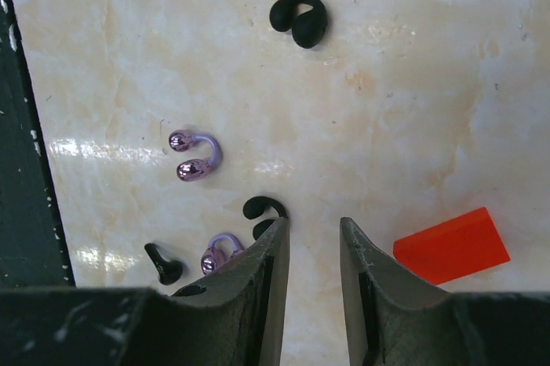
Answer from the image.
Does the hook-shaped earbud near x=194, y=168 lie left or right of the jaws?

Left

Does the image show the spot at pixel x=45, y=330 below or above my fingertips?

Below

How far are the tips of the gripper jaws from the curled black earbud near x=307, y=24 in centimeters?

Approx. 9.1 centimetres

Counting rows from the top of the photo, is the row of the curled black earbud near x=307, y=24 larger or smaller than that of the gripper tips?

Smaller

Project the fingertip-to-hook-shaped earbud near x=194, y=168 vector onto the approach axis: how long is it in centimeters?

Approx. 4.6 centimetres

